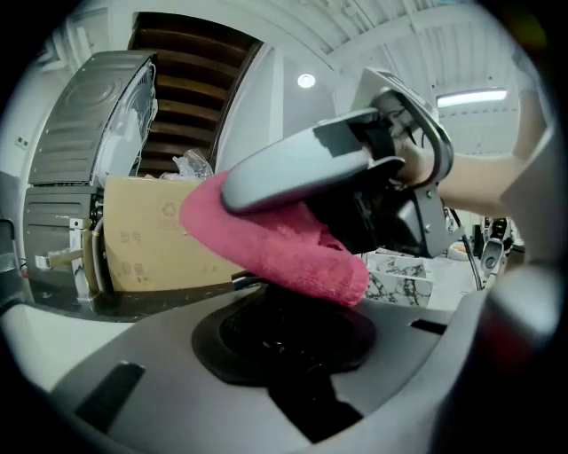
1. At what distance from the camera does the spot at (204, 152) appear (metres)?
1.58 meters from the camera.
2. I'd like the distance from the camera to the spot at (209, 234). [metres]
Roughly 0.09 meters from the viewpoint.
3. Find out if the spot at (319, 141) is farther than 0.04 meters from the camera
Yes.
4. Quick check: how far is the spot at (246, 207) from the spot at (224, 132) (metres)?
Around 1.97 meters.
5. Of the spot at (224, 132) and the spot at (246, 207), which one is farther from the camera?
The spot at (224, 132).
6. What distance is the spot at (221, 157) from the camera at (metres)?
1.72 meters.
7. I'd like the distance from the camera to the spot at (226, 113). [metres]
I'd say 1.26 meters.
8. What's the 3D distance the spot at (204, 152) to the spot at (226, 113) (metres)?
Around 0.62 meters.
